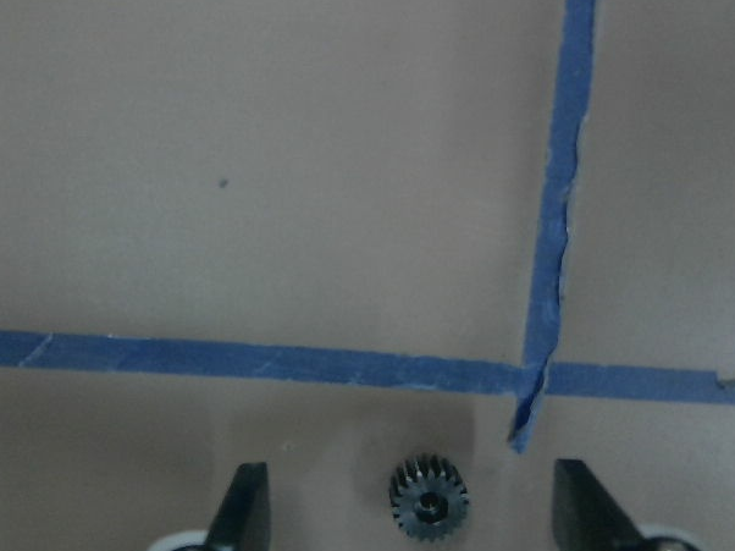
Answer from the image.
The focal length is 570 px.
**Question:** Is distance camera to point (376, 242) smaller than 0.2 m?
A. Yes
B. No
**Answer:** A

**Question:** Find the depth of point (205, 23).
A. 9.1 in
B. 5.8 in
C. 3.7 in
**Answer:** B

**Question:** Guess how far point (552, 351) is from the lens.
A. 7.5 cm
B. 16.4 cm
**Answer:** B

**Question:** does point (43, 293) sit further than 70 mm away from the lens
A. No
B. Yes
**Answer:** B

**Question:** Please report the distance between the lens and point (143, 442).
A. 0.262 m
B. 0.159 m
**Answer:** B

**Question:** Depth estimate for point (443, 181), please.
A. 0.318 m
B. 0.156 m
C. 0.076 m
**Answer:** B

